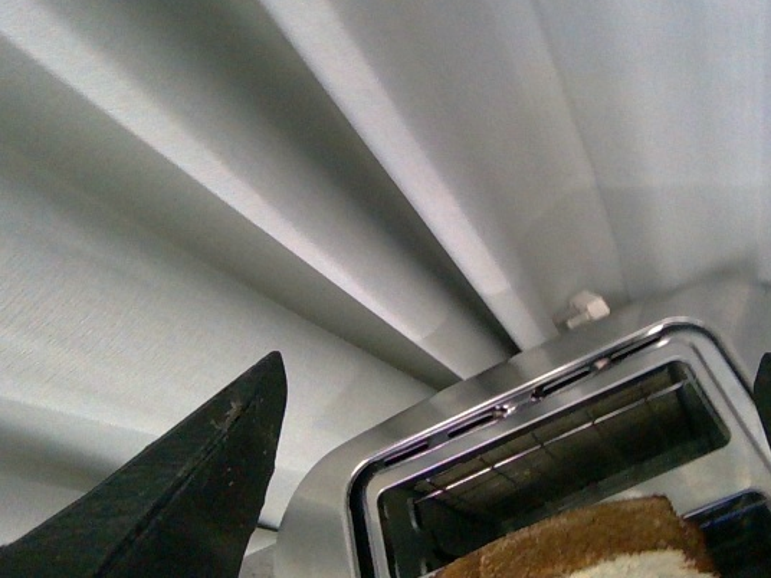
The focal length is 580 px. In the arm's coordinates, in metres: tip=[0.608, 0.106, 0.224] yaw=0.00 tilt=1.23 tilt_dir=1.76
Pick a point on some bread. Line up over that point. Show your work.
Bread: at (637, 538)
Spot straight below the gripper: (643, 498)
Gap right in the picture ≈ -0.003 m
Gap up in the picture ≈ -0.011 m
Picture right, in the arm's axes = (cos(yaw), sin(yaw)) = (cos(0.00), sin(0.00)) = (1.000, 0.000)
Picture up, in the arm's axes = (-sin(yaw), cos(yaw)) = (0.000, 1.000)
Move = gap right · picture right + gap up · picture up = -0.003 · (1.000, 0.000) + (-0.011) · (0.000, 1.000) = (-0.003, -0.011) m
Target = tip + move = (0.608, 0.106) + (-0.003, -0.011) = (0.605, 0.095) m
Distance to move = √((-0.003)² + (-0.011)²) = 0.011 m
Lined up before the move (within 0.02 m)? 0.011 < 0.02, so yes
